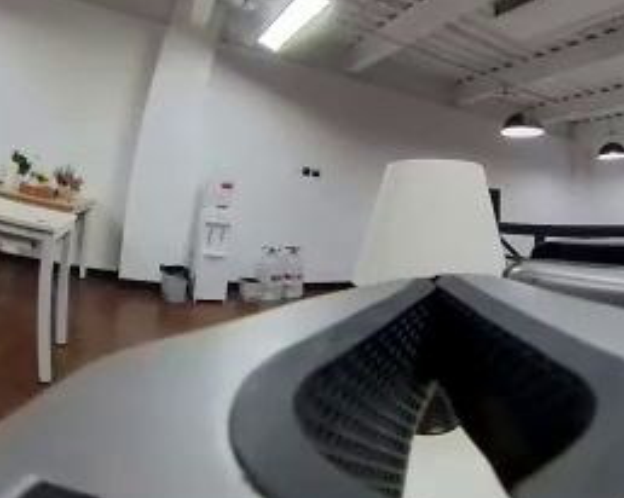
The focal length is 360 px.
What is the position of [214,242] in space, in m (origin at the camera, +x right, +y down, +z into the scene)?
(-0.906, -0.033, 3.634)

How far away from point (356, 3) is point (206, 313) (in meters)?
3.155

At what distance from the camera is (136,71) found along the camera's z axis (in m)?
3.442

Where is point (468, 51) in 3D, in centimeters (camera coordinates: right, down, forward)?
(182.5, -230.3, 364.4)

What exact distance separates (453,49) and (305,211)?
2.650 metres

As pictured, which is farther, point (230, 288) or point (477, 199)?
point (230, 288)

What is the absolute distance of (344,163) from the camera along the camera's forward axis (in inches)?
173.31

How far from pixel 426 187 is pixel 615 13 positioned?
3159 millimetres

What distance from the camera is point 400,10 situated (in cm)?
297.1

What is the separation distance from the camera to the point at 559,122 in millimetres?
4795

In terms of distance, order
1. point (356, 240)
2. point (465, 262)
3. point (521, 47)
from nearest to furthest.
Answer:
point (465, 262) → point (521, 47) → point (356, 240)

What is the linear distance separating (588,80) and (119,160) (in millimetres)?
5947

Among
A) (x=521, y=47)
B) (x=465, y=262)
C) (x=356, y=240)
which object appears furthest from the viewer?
(x=356, y=240)

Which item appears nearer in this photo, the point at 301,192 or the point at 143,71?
the point at 143,71

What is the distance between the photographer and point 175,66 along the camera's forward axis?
3.370m

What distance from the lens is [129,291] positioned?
355.6cm

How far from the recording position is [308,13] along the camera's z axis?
2272mm

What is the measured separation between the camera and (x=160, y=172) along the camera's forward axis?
3.556 metres

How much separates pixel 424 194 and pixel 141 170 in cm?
357.1

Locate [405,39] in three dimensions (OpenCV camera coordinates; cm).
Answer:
(83.3, -198.3, 303.5)

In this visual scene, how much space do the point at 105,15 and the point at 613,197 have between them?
7213 mm

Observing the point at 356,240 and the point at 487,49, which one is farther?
the point at 356,240

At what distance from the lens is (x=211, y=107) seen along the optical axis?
12.185 feet
